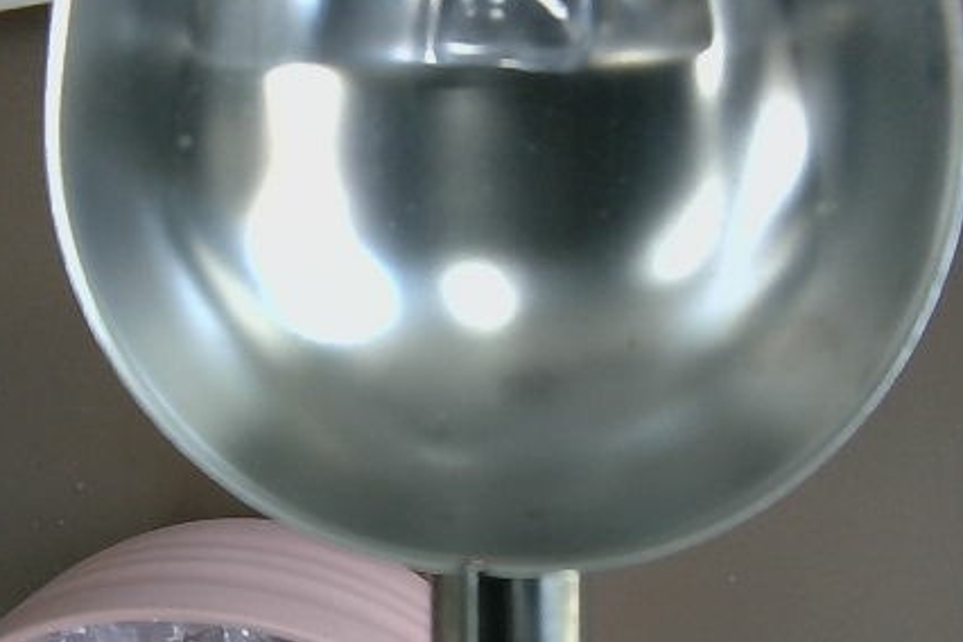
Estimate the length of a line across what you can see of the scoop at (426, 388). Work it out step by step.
True size ≈ 8.9 cm
Edge pixels: (132, 388), (885, 388)
Size in the image = 885 - 132 = 753 px
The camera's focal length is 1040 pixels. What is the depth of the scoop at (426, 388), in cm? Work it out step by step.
Distance = focal length · true size / size in the image = 1040 · 8.9 / 753 = 12.3 cm
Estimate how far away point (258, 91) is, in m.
0.13
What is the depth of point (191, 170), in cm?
12.9
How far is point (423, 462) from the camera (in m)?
0.12
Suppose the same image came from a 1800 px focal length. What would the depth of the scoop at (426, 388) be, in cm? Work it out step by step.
Distance = focal length · true size / size in the image = 1800 · 8.9 / 753 = 21.3 cm
